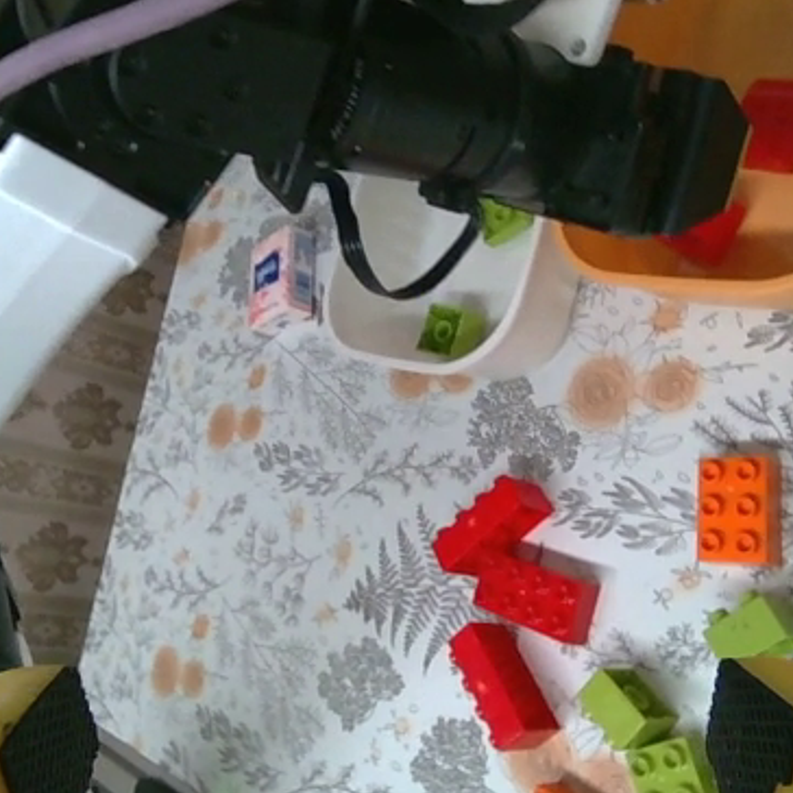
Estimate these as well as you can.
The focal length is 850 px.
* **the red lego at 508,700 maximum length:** 0.066m
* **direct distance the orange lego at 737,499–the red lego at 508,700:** 0.149m
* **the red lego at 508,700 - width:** 0.032m
